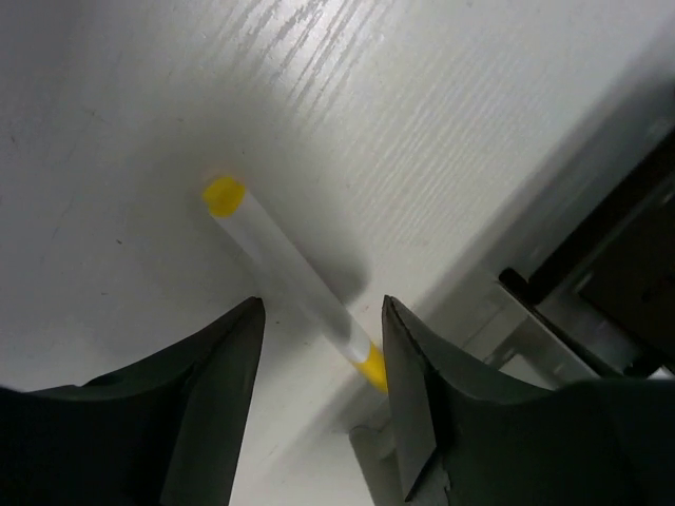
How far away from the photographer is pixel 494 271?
0.598 feet

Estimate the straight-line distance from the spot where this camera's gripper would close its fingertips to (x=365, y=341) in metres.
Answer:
0.04

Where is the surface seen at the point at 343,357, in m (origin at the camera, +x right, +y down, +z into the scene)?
(0.002, 0.043, 0.181)

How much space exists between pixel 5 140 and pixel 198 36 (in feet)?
0.18

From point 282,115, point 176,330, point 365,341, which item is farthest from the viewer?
point 365,341

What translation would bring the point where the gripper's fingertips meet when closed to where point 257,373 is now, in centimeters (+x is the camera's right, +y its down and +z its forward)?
(-2.6, 3.0, 2.0)

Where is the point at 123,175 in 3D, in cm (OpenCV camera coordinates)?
(-5.9, -2.3, 11.3)

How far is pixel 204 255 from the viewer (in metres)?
0.13

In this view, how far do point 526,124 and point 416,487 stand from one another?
0.12m

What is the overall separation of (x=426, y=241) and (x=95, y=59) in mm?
119

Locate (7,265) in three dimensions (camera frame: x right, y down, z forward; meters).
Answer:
(-0.093, 0.002, 0.115)

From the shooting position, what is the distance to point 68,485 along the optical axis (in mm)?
49

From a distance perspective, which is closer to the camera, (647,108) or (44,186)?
(44,186)

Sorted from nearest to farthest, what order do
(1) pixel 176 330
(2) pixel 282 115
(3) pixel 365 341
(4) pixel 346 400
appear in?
1. (2) pixel 282 115
2. (1) pixel 176 330
3. (3) pixel 365 341
4. (4) pixel 346 400

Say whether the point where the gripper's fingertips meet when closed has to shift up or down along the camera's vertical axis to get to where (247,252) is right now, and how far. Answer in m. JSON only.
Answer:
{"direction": "up", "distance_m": 0.019}

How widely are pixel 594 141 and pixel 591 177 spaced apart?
16 millimetres

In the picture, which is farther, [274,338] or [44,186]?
[274,338]

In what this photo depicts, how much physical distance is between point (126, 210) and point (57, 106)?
0.100ft

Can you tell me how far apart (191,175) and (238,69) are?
0.03m

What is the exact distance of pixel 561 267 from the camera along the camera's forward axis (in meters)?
0.18

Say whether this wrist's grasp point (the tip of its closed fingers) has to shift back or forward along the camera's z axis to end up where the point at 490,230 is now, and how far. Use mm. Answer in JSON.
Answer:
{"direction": "forward", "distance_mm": 19}

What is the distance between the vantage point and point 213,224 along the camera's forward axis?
12.8 cm

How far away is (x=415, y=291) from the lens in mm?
173

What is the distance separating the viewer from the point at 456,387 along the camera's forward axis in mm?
69

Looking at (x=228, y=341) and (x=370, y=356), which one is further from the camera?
(x=370, y=356)

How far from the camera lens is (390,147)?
0.13 meters

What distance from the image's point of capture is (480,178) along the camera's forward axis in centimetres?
15.3
